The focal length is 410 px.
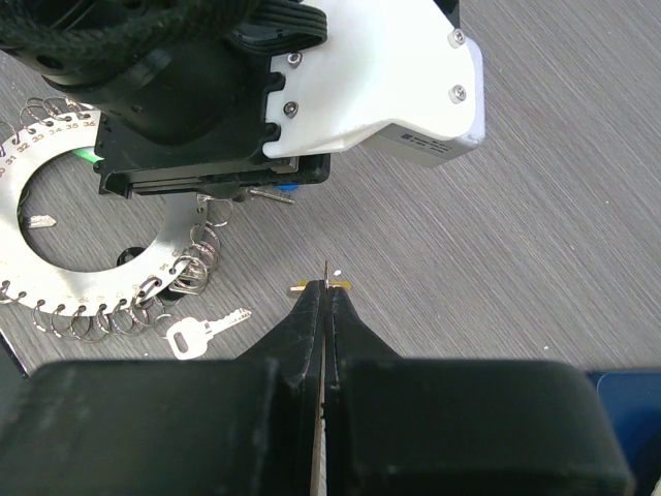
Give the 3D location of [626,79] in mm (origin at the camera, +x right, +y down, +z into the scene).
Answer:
(295, -169, 401)

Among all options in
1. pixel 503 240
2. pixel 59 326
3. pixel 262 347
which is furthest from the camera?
pixel 503 240

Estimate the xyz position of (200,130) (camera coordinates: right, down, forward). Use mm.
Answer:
(-47, -41, 143)

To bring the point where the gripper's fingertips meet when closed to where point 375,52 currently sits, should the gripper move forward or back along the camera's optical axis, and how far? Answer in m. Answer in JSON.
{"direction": "back", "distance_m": 0.025}

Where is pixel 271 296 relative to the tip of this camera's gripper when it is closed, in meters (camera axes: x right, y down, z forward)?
(-0.038, 0.015, 0.123)

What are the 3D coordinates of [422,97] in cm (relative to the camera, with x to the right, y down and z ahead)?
(2.7, -4.5, 12.2)

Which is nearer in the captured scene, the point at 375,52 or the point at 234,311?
the point at 375,52

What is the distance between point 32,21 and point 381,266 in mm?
237

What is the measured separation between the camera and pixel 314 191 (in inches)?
11.77

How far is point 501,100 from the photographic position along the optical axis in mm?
360

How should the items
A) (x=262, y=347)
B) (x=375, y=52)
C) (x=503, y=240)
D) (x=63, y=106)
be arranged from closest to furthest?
(x=262, y=347) < (x=375, y=52) < (x=63, y=106) < (x=503, y=240)

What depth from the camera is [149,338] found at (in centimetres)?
25.0

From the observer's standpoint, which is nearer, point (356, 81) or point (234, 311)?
point (356, 81)

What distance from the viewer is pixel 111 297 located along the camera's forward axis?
24.8 centimetres

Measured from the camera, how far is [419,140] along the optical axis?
0.13 metres

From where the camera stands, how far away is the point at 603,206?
0.35 meters

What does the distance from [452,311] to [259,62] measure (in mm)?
223

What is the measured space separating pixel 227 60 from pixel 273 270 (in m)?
0.16

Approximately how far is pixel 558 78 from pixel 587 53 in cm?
5.4

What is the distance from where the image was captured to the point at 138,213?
268 millimetres

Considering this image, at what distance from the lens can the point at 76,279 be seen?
0.25 m

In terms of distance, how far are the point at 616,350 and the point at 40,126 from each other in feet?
1.48

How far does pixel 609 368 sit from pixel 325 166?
0.971 feet

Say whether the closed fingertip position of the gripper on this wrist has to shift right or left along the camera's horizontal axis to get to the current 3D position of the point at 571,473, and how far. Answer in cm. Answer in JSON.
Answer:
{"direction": "right", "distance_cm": 2.0}

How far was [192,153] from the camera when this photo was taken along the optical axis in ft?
0.48

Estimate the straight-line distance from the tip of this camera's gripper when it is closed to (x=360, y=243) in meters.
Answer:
0.15

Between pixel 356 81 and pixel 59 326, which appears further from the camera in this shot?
pixel 59 326
